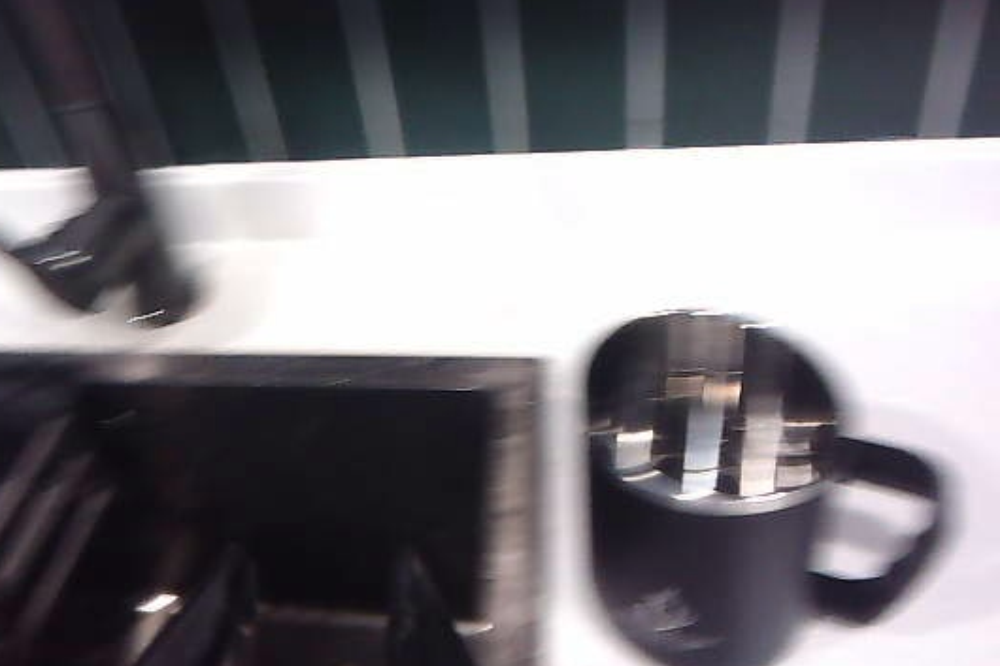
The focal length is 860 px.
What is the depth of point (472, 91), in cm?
49.4
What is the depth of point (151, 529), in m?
0.54
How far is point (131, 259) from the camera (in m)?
0.48
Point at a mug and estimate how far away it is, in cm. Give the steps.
Pixel: (717, 444)
Opposite edges: (586, 385), (862, 623)
Size in pixels = sqrt((862 - 586)**2 + (623 - 385)**2) = 364 px
Real size ~ 12.7 cm
Distance = focal length * real size / size in pixels = 860 * 12.7 / 364 = 30.0 cm
